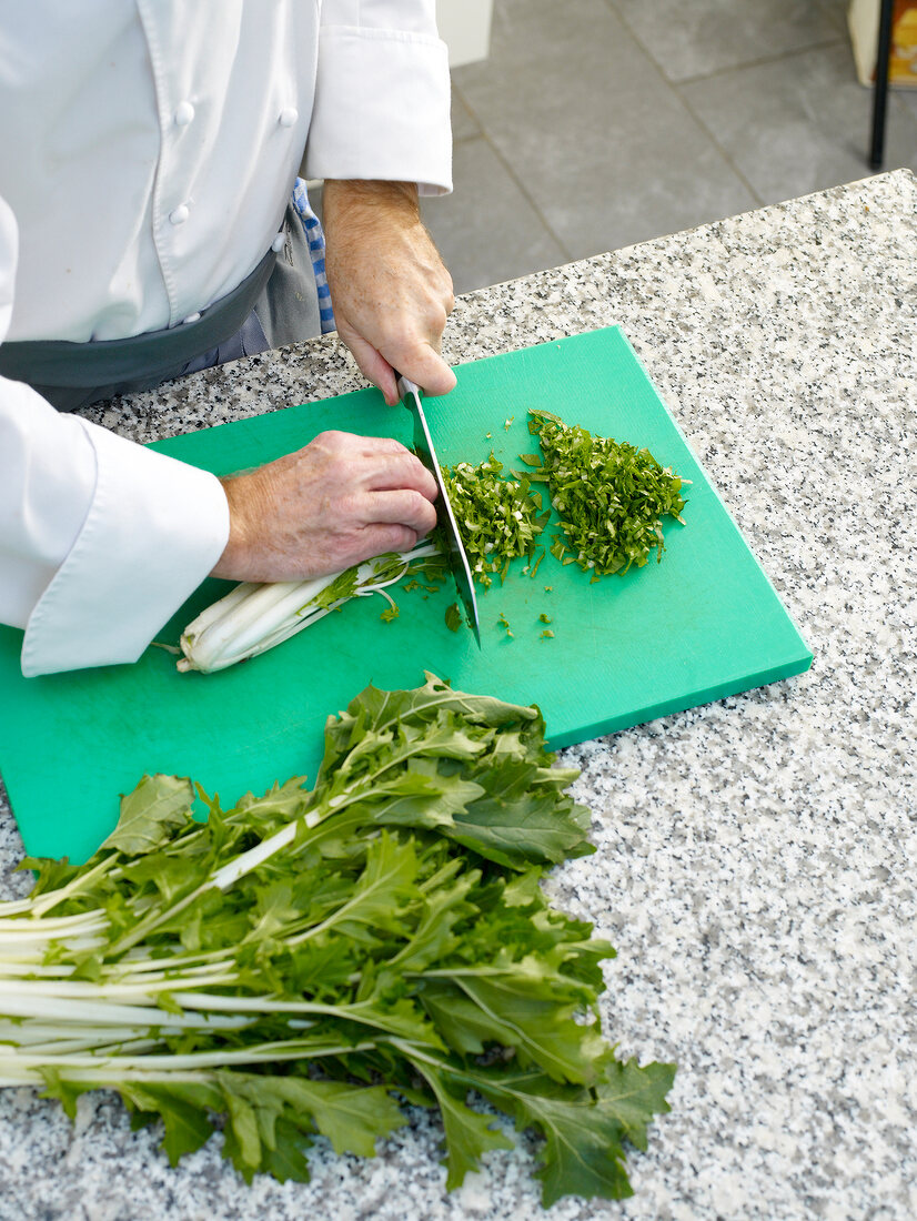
| estimated 3D distance, the surface at 339,266 to the pile of chopped greens @ 602,496 (m) | 0.28 |
| measured depth of the white cuff @ 127,559 (m) | 1.15 |
| depth of the green leafy vegetable @ 293,607 (m) | 1.21 |
| the white cuff @ 127,559 ↔ the knife @ 442,504 distance (m) | 0.22 |
| camera-to-knife @ 442,504 distance (m) | 1.21 |
| measured depth of the pile of chopped greens @ 602,496 (m) | 1.22 |
